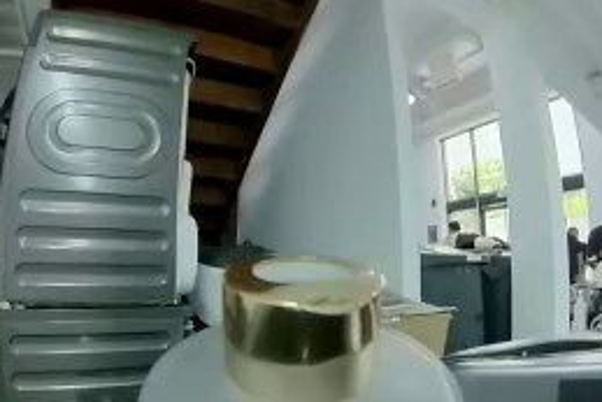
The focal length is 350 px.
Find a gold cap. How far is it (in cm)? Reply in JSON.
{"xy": [303, 324], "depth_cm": 6.2}
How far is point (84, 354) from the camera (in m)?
0.79
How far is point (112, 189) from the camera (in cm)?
85.0
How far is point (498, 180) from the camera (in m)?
5.54
